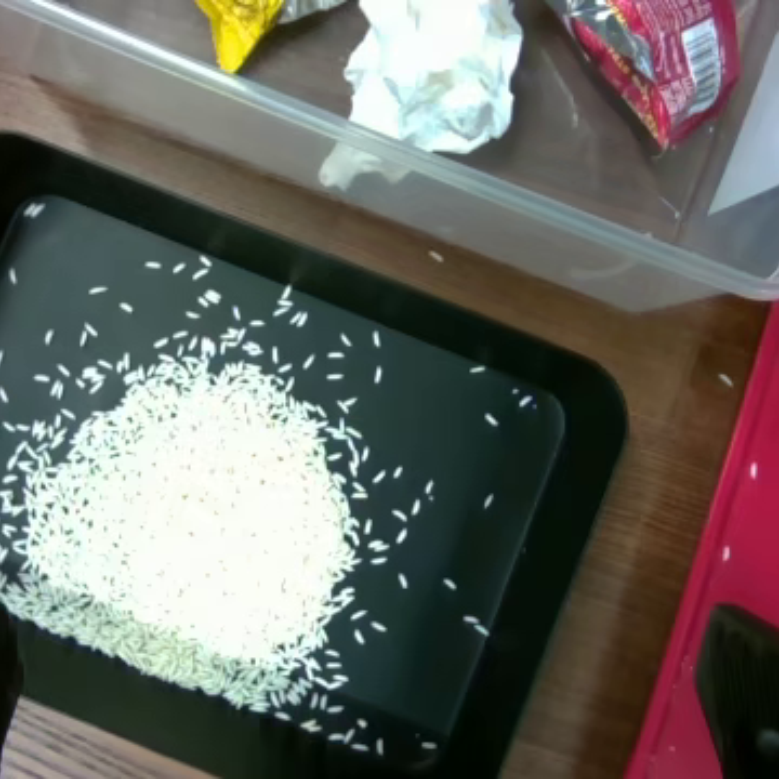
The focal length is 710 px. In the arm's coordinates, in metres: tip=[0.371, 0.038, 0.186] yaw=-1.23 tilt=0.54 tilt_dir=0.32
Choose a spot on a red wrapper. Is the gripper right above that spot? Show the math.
Red wrapper: pixel (658, 44)
Spot straight below the gripper: (354, 515)
Error right in the picture ≈ 0.107 m
Error up in the picture ≈ 0.173 m
Picture right, in the arm's axes = (cos(yaw), sin(yaw)) = (cos(-1.23), sin(-1.23)) = (0.334, -0.942)
Picture up, in the arm's axes = (-sin(yaw), cos(yaw)) = (0.942, 0.334)
Move = error right · picture right + error up · picture up = 0.107 · (0.334, -0.942) + 0.173 · (0.942, 0.334) = (0.199, -0.043) m
New position = tip + move = (0.371, 0.038) + (0.199, -0.043) = (0.570, -0.005) m
Distance to move = √(0.199² + (-0.043)²) = 0.204 m
Lined up (within 0.02 m)? 0.204 ≥ 0.02, so no
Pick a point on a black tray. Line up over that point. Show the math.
Black tray: pixel (438, 684)
Spot straight below the gripper: (354, 515)
Error right in the picture ≈ 0.035 m
Error up in the picture ≈ -0.069 m
Picture right, in the arm's axes = (cos(yaw), sin(yaw)) = (cos(-1.23), sin(-1.23)) = (0.334, -0.942)
Picture up, in the arm's axes = (-sin(yaw), cos(yaw)) = (0.942, 0.334)
Move = error right · picture right + error up · picture up = 0.035 · (0.334, -0.942) + (-0.069) · (0.942, 0.334) = (-0.053, -0.056) m
New position = tip + move = (0.371, 0.038) + (-0.053, -0.056) = (0.318, -0.018) m
Distance to move = √((-0.053)² + (-0.056)²) = 0.077 m
Lined up to begin with (within 0.02 m)? 0.077 ≥ 0.02, so no
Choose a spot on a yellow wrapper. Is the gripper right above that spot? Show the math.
Yellow wrapper: pixel (230, 33)
Spot straight below the gripper: (354, 515)
Error right in the picture ≈ -0.054 m
Error up in the picture ≈ 0.195 m
Picture right, in the arm's axes = (cos(yaw), sin(yaw)) = (cos(-1.23), sin(-1.23)) = (0.334, -0.942)
Picture up, in the arm's axes = (-sin(yaw), cos(yaw)) = (0.942, 0.334)
Move = error right · picture right + error up · picture up = -0.054 · (0.334, -0.942) + 0.195 · (0.942, 0.334) = (0.166, 0.116) m
New position = tip + move = (0.371, 0.038) + (0.166, 0.116) = (0.537, 0.154) m
Distance to move = √(0.166² + 0.116²) = 0.203 m
Lined up (within 0.02 m)? 0.203 ≥ 0.02, so no
